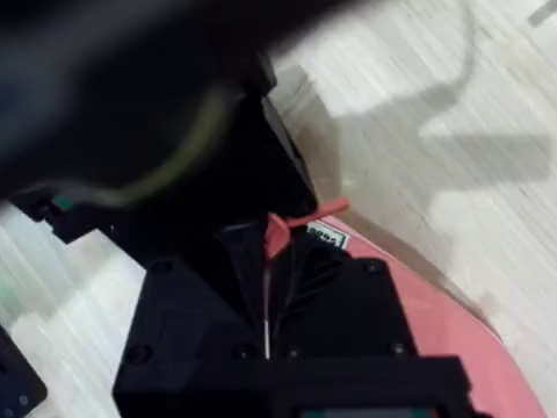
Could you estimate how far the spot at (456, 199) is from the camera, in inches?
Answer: 11.4 in
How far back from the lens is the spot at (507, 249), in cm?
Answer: 28.8 cm
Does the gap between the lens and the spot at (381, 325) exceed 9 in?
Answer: no
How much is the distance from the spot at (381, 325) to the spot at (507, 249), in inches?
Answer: 7.4 in
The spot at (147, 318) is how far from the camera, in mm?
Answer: 142 mm
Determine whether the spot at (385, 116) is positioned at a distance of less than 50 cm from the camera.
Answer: yes
